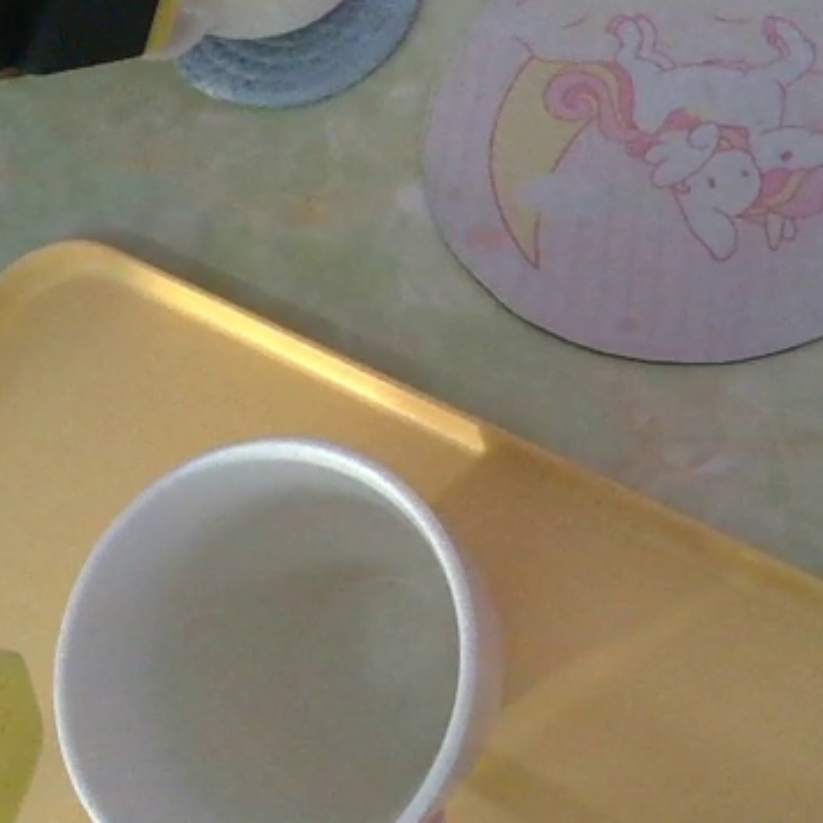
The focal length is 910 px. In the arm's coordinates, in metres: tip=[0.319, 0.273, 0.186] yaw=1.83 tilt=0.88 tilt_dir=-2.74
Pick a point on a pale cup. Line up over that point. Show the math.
Pale cup: at (268, 663)
Spot straight below the gripper: (591, 719)
Error right in the image: about -0.085 m
Error up in the image: about 0.015 m
Image right, in the arm's axes = (cos(yaw), sin(yaw)) = (cos(1.83), sin(1.83)) = (-0.256, 0.967)
Image up, in the arm's axes = (-sin(yaw), cos(yaw)) = (-0.967, -0.256)
Move = error right * image right + error up * image up = -0.085 * (-0.256, 0.967) + 0.015 * (-0.967, -0.256) = (0.007, -0.086) m
Goal = tip + move = (0.319, 0.273) + (0.007, -0.086) = (0.326, 0.187) m
Distance to move = sqrt(0.007^2 + (-0.086)^2) = 0.086 m
Lined up to begin with (within 0.02 m)? 0.086 >= 0.02, so no
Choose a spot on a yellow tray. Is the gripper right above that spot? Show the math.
Yellow tray: at (717, 703)
Spot straight below the gripper: (591, 719)
Error right in the image: about 0.033 m
Error up in the image: about 0.003 m
Image right, in the arm's axes = (cos(yaw), sin(yaw)) = (cos(1.83), sin(1.83)) = (-0.256, 0.967)
Image up, in the arm's axes = (-sin(yaw), cos(yaw)) = (-0.967, -0.256)
Move = error right * image right + error up * image up = 0.033 * (-0.256, 0.967) + 0.003 * (-0.967, -0.256) = (-0.011, 0.031) m
Goal = tip + move = (0.319, 0.273) + (-0.011, 0.031) = (0.308, 0.304) m
Distance to move = sqrt((-0.011)^2 + 0.031^2) = 0.033 m
Lined up (within 0.02 m)? 0.033 >= 0.02, so no
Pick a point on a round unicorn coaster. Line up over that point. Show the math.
Round unicorn coaster: at (693, 145)
Spot straight below the gripper: (591, 719)
Error right in the image: about 0.047 m
Error up in the image: about 0.178 m
Image right, in the arm's axes = (cos(yaw), sin(yaw)) = (cos(1.83), sin(1.83)) = (-0.256, 0.967)
Image up, in the arm's axes = (-sin(yaw), cos(yaw)) = (-0.967, -0.256)
Move = error right * image right + error up * image up = 0.047 * (-0.256, 0.967) + 0.178 * (-0.967, -0.256) = (-0.184, 0.000) m
Goal = tip + move = (0.319, 0.273) + (-0.184, 0.000) = (0.135, 0.273) m
Distance to move = sqrt((-0.184)^2 + 0.000^2) = 0.184 m
Lined up to begin with (within 0.02 m)? 0.184 >= 0.02, so no
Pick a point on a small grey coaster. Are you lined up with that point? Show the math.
Small grey coaster: at (340, 31)
Spot straight below the gripper: (591, 719)
Error right in the image: about -0.078 m
Error up in the image: about 0.244 m
Image right, in the arm's axes = (cos(yaw), sin(yaw)) = (cos(1.83), sin(1.83)) = (-0.256, 0.967)
Image up, in the arm's axes = (-sin(yaw), cos(yaw)) = (-0.967, -0.256)
Move = error right * image right + error up * image up = -0.078 * (-0.256, 0.967) + 0.244 * (-0.967, -0.256) = (-0.216, -0.138) m
Goal = tip + move = (0.319, 0.273) + (-0.216, -0.138) = (0.103, 0.135) m
Distance to move = sqrt((-0.216)^2 + (-0.138)^2) = 0.256 m
Lined up (within 0.02 m)? 0.256 >= 0.02, so no
